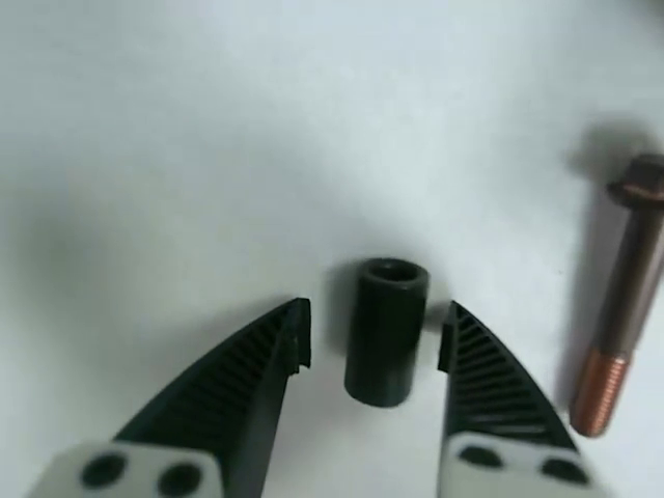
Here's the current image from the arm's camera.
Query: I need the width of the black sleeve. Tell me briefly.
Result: The estimated width of the black sleeve is 1.8 cm.
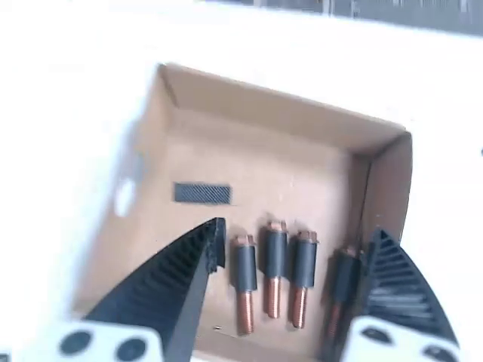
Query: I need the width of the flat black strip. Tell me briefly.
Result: The estimated width of the flat black strip is 1.8 cm.
